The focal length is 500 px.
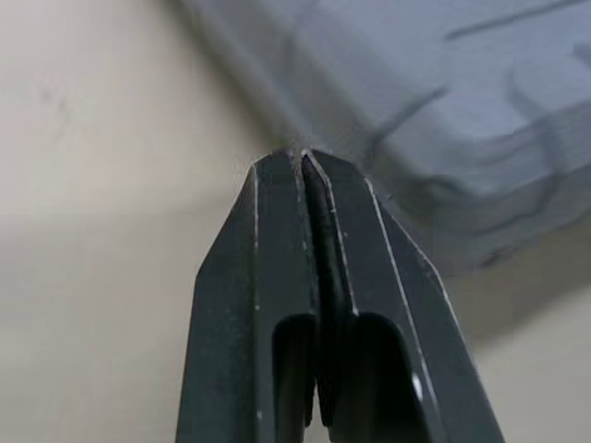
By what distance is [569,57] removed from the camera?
10.9 centimetres

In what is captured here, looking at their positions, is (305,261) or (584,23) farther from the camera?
(584,23)

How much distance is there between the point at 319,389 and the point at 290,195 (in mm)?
27

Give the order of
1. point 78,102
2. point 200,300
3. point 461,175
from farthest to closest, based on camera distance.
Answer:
1. point 78,102
2. point 461,175
3. point 200,300

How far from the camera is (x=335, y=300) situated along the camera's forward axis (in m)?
0.062

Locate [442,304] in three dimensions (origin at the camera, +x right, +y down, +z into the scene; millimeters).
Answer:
(18, 10, 62)

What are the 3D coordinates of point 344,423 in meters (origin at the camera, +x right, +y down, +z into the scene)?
(0.006, 0.026, 0.066)

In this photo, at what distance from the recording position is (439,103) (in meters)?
0.098

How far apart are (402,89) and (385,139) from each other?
1.1cm

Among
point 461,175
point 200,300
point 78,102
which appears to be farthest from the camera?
point 78,102

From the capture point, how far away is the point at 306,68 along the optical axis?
0.118 m

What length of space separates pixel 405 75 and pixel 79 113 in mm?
106

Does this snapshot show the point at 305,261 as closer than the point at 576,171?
Yes

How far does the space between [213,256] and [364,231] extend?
0.80 inches

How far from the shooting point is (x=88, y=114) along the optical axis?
15.3 centimetres

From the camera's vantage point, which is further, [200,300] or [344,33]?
[344,33]

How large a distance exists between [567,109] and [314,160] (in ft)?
0.185

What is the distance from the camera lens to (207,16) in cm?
15.7

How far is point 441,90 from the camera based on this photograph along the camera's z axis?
0.326ft

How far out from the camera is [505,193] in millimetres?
98

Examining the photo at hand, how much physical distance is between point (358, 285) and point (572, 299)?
0.083 metres

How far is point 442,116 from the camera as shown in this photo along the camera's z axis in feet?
0.314

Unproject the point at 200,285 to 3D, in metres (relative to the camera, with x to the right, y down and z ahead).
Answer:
(-0.012, 0.008, 0.062)
